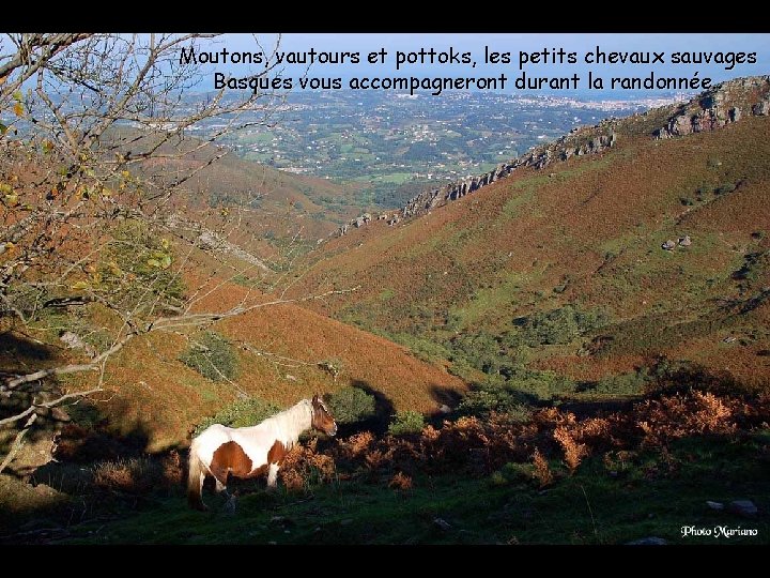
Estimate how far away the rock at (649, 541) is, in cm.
552.7
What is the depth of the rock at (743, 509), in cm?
629.7
